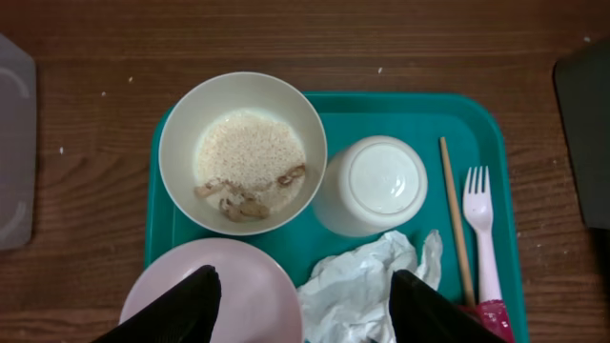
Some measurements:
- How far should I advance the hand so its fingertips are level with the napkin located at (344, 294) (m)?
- Roughly 0.105 m ahead of the tips.
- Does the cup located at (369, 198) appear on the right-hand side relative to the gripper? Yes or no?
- Yes.
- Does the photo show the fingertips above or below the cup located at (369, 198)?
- The fingertips appear below the cup located at (369, 198) in the photo.
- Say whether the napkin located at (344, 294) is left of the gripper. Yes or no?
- No.
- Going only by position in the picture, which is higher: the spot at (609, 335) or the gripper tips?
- In the picture, the gripper tips appear higher than the spot at (609, 335).
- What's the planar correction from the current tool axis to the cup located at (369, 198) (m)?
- It's 0.038 m to the right and 0.023 m down.
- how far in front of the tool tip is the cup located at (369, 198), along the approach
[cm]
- About 8.8 cm along the axis.
